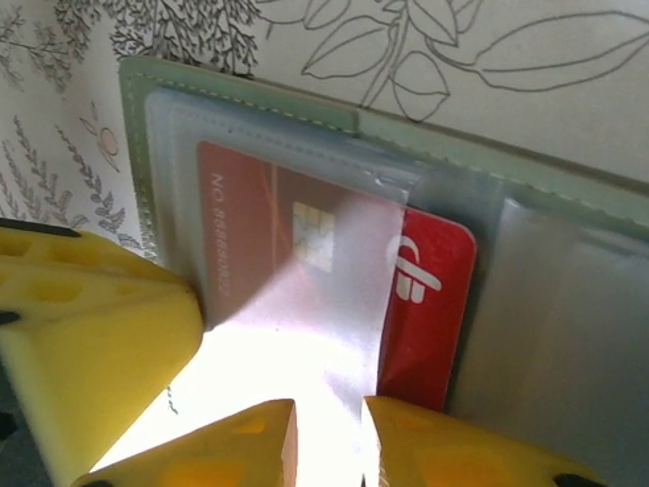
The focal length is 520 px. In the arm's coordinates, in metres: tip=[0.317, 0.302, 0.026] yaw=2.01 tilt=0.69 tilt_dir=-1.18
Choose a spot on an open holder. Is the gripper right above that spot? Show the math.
Open holder: at (294, 120)
Where the gripper would land: (350, 403)
Offset right in the picture ≈ -0.014 m
Offset up in the picture ≈ 0.052 m
Picture right, in the arm's axes = (cos(yaw), sin(yaw)) = (cos(2.01), sin(2.01)) = (-0.425, 0.905)
Picture up, in the arm's axes = (-sin(yaw), cos(yaw)) = (-0.905, -0.425)
Move = offset right × picture right + offset up × picture up = -0.014 × (-0.425, 0.905) + 0.052 × (-0.905, -0.425) = (-0.041, -0.035) m
New position = tip + move = (0.317, 0.302) + (-0.041, -0.035) = (0.276, 0.267) m
Distance to move = √((-0.041)² + (-0.035)²) = 0.054 m
Lined up (within 0.02 m)? 0.054 ≥ 0.02, so no
